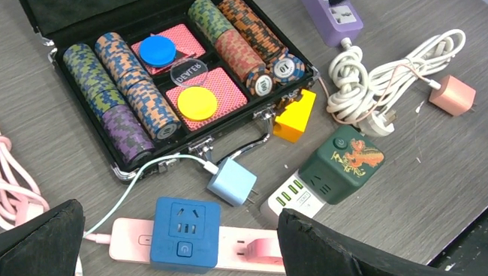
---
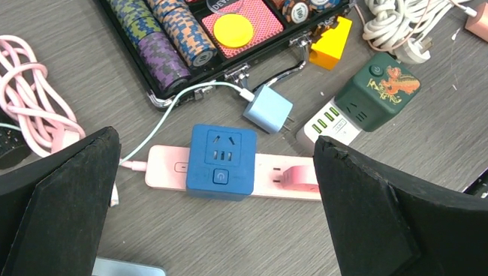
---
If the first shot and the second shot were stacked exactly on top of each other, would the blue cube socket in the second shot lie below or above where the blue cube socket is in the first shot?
above

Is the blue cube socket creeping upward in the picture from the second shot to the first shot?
no

